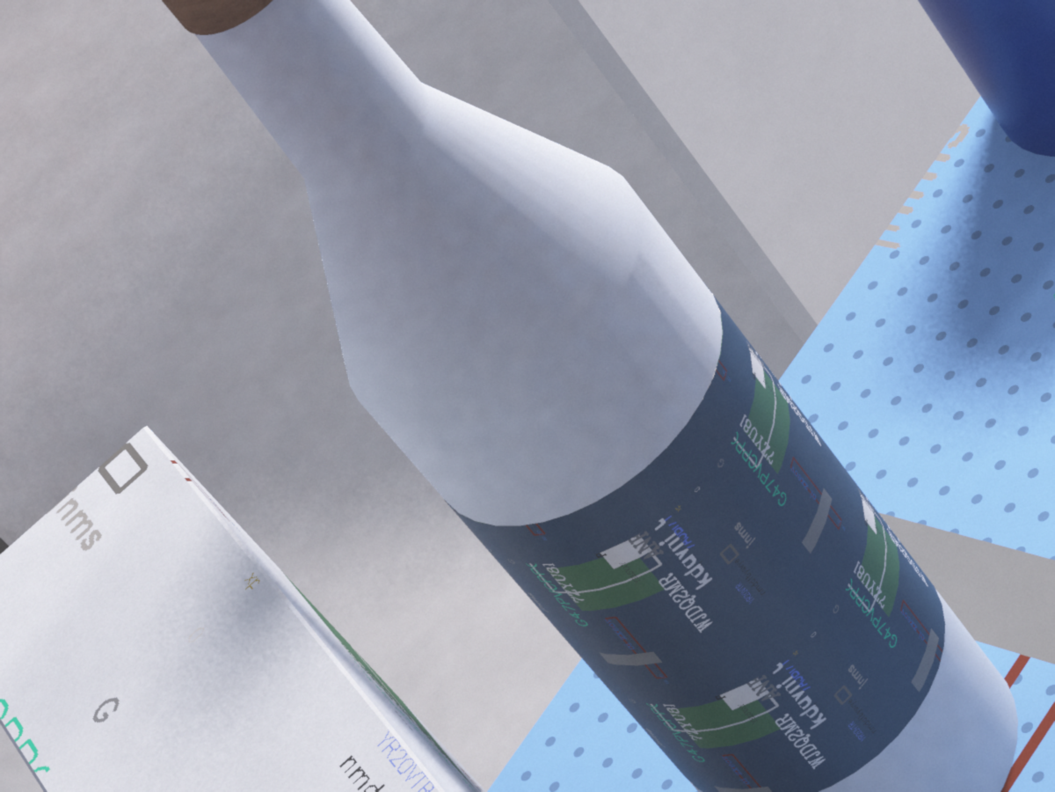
Quick one: the spot at (x=862, y=782) or the spot at (x=751, y=88), which is farther out from the camera? Answer: The spot at (x=751, y=88).
How far is the spot at (x=573, y=171) located from the spot at (x=716, y=288)? Answer: 1845mm.
What is the direct line distance between the spot at (x=901, y=597) and the spot at (x=751, y=88)? Answer: 1417mm.
How far is the spot at (x=901, y=597) from where the picture was taken? Answer: 868mm.
